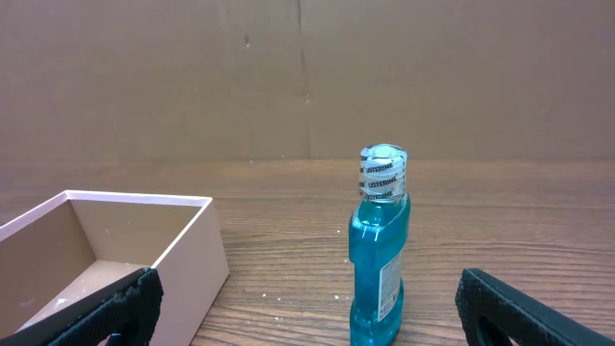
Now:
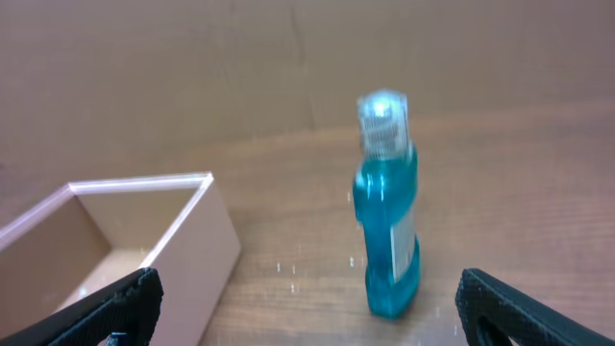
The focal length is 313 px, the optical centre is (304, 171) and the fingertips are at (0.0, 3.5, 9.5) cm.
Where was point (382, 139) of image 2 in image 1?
[381, 184]
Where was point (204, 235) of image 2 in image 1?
[197, 256]
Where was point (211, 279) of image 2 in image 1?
[199, 298]
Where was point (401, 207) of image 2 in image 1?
[392, 249]
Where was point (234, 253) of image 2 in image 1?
[223, 276]
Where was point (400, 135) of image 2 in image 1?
[397, 182]
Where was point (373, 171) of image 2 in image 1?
[369, 212]
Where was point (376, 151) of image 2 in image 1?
[374, 194]
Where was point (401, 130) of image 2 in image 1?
[399, 177]
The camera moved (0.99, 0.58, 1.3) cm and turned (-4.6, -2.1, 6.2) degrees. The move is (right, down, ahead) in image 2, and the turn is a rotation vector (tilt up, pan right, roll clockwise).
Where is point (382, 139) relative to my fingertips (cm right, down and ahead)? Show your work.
Match in image 1: (381, 184)
Lens distortion: small
Without the rotation = (381, 184) rotated by (4.6, 2.1, -6.2) degrees = (393, 150)
Parallax in x = 393 − 382 = 11 px
Pixels from centre = 393 − 304 = 89 px
Depth = (focal length × move right − pixels from centre × move ahead) ÷ parallax = (313 × 0.99 − 89 × 1.3) ÷ 11 = (309.87 − 115.7) ÷ 11 = 194.17 ÷ 11 = 17.7 cm
Right of the camera = (x − centre x) × depth ÷ focal length = (382 − 304) × 17.7 ÷ 313 = 4.4 cm
Down from the camera = (y − centre y) × depth ÷ focal length = (139 − 171) × 17.7 ÷ 313 = -1.8 cm
From the fingertips = (right, down, depth) − fingertips = (4.4, -1.8, 17.7) − (0.0, 3.5, 9.5) = (4.4, -5.3, 8.2) cm
Would the fingertips close on that exact spot? no
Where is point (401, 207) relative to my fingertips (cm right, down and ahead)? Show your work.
Match in image 1: (392, 249)
Lens distortion: small
Without the rotation = (392, 249) rotated by (4.6, 2.1, -6.2) degrees = (410, 213)
Parallax in x = 410 − 401 = 9 px, too small to triangulate
Estimated depth ≈ 20.3 cm
Right of the camera = (x − centre x) × depth ÷ focal length = (401 − 304) × 20.3 ÷ 313 = 6.3 cm
Down from the camera = (y − centre y) × depth ÷ focal length = (207 − 171) × 20.3 ÷ 313 = 2.3 cm
From the fingertips = (right, down, depth) − fingertips = (6.3, 2.3, 20.3) − (0.0, 3.5, 9.5) = (6.3, -1.2, 10.8) cm
Would the fingertips close on that exact spot? no
